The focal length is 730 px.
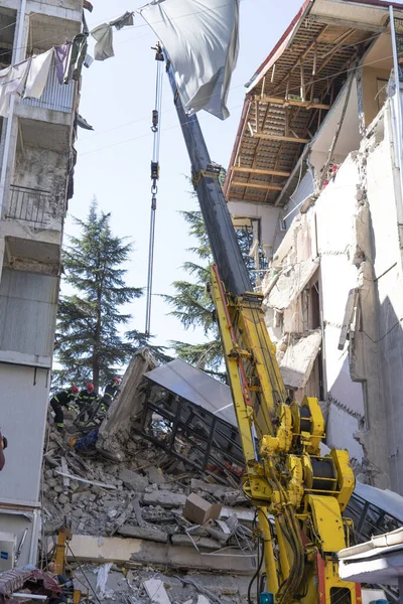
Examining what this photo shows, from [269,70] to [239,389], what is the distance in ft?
44.4

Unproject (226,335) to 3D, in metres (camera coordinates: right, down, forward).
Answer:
(0.45, 0.61, 13.15)

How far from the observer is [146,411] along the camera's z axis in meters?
18.6

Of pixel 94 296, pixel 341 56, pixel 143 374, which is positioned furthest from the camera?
pixel 94 296

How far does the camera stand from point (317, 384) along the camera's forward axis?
22.2m

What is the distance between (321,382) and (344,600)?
1300 centimetres

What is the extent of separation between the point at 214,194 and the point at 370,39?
8.43 meters

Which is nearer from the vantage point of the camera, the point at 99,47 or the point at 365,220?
the point at 99,47

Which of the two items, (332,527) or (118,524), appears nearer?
(332,527)

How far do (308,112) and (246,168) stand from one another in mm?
3228

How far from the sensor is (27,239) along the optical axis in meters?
15.1

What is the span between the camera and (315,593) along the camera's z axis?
30.6 feet

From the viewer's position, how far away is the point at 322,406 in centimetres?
2081

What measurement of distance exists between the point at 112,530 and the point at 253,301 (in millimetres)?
5220

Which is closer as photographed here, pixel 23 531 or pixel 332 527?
pixel 332 527

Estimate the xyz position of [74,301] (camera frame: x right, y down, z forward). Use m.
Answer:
(-5.71, -0.02, 32.62)

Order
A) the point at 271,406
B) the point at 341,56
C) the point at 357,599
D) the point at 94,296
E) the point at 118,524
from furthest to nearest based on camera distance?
1. the point at 94,296
2. the point at 341,56
3. the point at 118,524
4. the point at 271,406
5. the point at 357,599

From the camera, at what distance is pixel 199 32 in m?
14.2

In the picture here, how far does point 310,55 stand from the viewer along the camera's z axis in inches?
867

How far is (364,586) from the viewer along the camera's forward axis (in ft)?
45.5

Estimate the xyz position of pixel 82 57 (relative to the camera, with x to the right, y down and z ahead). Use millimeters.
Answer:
(-2081, -4258, 12680)

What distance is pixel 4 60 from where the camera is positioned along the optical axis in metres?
17.5

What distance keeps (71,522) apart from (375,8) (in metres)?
15.3
